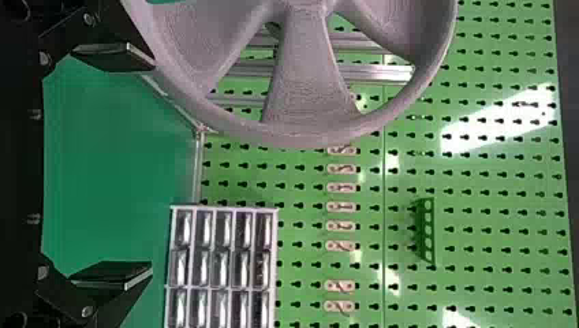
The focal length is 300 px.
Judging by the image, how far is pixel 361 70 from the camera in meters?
0.41

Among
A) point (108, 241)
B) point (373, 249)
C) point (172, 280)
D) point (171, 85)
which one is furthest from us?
point (373, 249)

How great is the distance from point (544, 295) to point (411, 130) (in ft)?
1.78

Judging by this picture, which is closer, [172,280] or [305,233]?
[172,280]

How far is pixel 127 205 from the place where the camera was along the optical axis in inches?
17.89

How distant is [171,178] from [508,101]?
2.972 feet

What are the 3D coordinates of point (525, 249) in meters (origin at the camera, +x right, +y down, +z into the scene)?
(0.619, 0.219, 0.772)

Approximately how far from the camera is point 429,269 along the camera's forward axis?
75.7cm

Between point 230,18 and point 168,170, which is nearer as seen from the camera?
point 230,18

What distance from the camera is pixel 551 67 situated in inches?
32.59

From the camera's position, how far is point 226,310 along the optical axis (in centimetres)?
59.4

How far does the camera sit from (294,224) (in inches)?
30.33

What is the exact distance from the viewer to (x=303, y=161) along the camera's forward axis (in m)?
0.79

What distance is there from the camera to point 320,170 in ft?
2.60

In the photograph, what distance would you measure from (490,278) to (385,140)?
0.45 m

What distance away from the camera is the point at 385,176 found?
0.79 m

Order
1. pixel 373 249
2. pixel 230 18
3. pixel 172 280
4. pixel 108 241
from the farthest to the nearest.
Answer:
1. pixel 373 249
2. pixel 172 280
3. pixel 108 241
4. pixel 230 18

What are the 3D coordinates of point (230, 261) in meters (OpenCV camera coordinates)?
(-0.125, 0.194, 0.601)

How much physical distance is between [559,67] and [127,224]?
48.62 inches

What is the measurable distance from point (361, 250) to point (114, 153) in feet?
1.98

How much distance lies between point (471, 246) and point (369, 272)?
28.0 centimetres

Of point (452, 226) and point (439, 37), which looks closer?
point (439, 37)

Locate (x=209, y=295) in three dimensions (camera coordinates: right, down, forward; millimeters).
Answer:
(-167, 263, 598)
